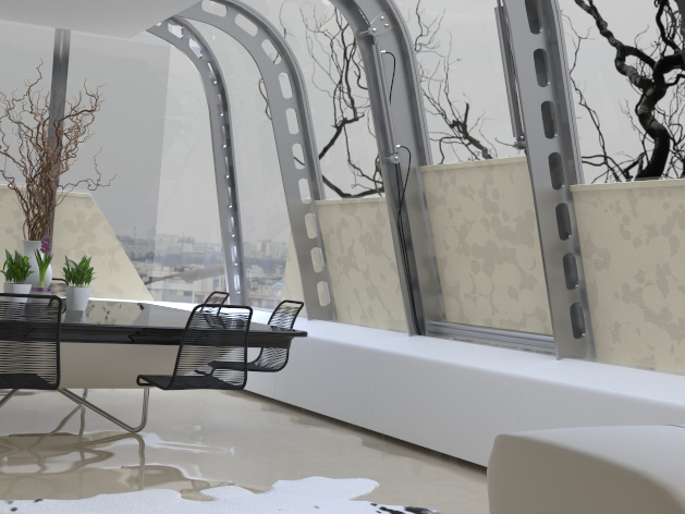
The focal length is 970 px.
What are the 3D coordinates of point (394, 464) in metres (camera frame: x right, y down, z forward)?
(0.32, 1.25, 5.82)

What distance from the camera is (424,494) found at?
5.03 m

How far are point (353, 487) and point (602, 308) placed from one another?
1762 millimetres

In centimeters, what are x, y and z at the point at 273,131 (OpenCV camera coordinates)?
(-56, -104, 802)

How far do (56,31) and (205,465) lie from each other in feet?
16.0

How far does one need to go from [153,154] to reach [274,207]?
138cm

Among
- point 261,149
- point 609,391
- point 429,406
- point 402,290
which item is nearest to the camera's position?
point 609,391

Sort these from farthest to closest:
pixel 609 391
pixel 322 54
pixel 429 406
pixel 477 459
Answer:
pixel 322 54
pixel 429 406
pixel 477 459
pixel 609 391

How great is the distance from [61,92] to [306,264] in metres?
2.90

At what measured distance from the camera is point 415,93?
669cm

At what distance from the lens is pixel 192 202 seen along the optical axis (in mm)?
9661

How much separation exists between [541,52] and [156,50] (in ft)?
15.0

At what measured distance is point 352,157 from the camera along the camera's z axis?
301 inches

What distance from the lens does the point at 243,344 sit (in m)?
5.28

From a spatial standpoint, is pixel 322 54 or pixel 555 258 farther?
pixel 322 54

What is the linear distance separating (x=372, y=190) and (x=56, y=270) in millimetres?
3638

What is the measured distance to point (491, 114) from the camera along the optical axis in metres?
6.08

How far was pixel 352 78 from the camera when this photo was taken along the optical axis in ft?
24.3

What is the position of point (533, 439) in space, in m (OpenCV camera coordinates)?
(0.34, 0.32, 1.69)

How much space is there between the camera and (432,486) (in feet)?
17.3

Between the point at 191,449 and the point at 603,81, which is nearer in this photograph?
the point at 603,81

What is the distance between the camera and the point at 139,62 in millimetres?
9097
